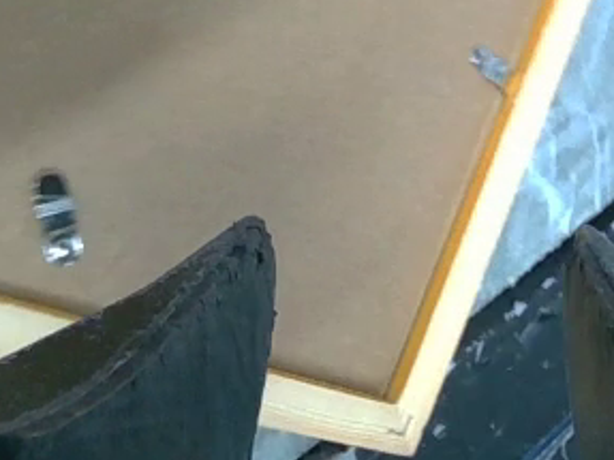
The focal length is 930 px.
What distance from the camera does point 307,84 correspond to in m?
0.260

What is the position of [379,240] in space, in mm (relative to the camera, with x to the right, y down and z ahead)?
(23, 3, 286)

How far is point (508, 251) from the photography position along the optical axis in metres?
0.331

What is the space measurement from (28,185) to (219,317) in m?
0.123

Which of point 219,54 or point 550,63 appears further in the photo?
point 550,63

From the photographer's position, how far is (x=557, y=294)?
34.9cm

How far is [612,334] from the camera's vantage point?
100 millimetres

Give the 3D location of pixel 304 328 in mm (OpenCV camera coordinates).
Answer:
(0, 28, 279)

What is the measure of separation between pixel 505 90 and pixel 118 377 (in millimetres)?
232

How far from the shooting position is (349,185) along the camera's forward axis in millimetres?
276

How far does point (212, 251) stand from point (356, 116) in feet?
0.486

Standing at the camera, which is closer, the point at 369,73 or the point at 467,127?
the point at 369,73

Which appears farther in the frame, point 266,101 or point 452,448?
point 452,448

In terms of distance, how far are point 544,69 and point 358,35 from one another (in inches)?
2.94

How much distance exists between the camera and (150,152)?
9.48 inches

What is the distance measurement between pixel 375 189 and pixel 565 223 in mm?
100

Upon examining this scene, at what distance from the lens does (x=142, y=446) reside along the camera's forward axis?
0.094 meters

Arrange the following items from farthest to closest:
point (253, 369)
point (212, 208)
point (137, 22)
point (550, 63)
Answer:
point (550, 63), point (212, 208), point (137, 22), point (253, 369)

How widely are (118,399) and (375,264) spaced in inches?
8.02

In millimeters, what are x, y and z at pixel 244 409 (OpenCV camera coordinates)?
(-8, 25, 135)

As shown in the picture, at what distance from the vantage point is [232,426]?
0.420 feet

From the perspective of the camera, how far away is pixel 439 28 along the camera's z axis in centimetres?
27.9

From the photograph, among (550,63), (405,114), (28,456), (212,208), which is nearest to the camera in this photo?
(28,456)
